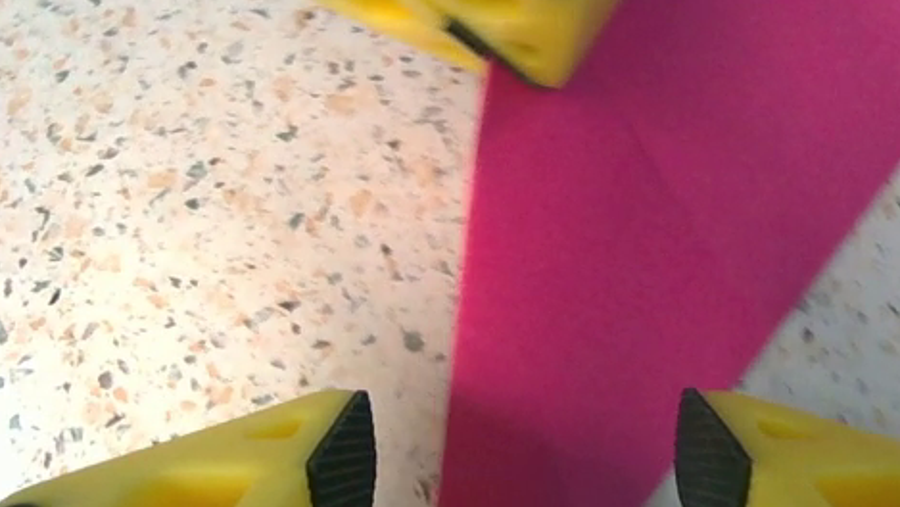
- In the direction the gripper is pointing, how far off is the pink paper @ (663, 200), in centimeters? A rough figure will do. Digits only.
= 6
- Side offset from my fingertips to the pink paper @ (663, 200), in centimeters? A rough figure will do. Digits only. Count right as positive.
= 3
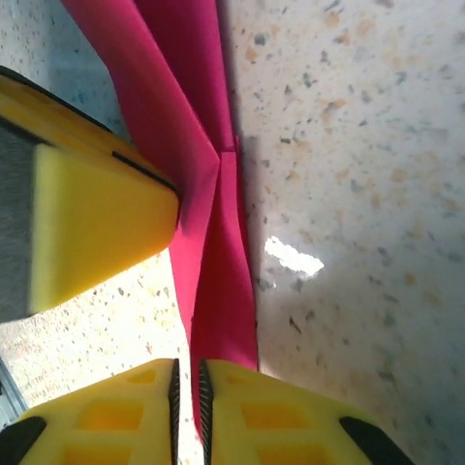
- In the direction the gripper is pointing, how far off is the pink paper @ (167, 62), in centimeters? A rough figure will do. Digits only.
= 4
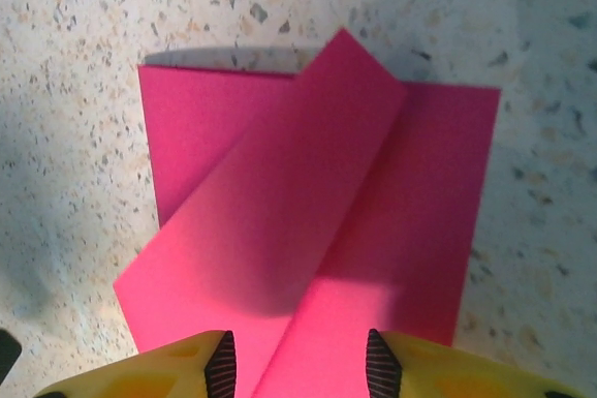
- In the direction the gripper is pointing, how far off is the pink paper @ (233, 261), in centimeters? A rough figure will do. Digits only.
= 2
